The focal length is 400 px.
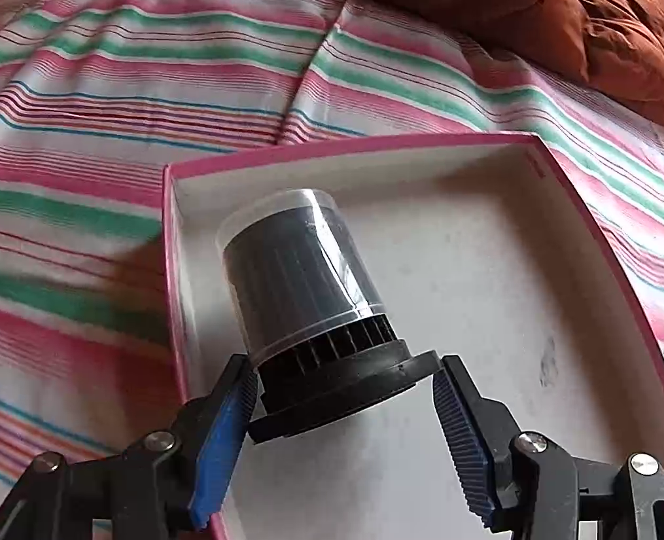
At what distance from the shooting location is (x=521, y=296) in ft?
0.563

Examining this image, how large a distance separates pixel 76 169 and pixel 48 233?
39 mm

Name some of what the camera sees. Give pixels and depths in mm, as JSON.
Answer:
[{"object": "pink-rimmed white tray", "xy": [521, 290], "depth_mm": 173}, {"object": "black filter cartridge", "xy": [308, 298], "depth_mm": 103}, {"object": "striped bed", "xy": [20, 141], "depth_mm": 178}]

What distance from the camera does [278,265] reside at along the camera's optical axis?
0.108 meters

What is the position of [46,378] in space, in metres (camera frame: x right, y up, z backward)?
(-0.115, -0.045, -0.128)

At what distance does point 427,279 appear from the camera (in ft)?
0.553

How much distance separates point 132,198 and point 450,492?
0.185 metres

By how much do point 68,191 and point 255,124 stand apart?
0.105 metres

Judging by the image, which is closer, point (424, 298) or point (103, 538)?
point (103, 538)

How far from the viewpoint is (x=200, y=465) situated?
0.231 ft

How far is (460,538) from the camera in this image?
119 millimetres

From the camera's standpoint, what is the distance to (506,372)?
0.153 metres

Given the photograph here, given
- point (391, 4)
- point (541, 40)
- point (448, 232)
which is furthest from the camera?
point (391, 4)

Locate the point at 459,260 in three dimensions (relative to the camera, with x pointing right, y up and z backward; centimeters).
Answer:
(5.8, 0.4, -17.6)

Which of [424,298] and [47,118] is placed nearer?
[424,298]

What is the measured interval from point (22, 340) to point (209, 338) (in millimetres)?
87

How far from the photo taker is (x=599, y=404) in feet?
0.493

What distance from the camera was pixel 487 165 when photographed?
19.4 cm
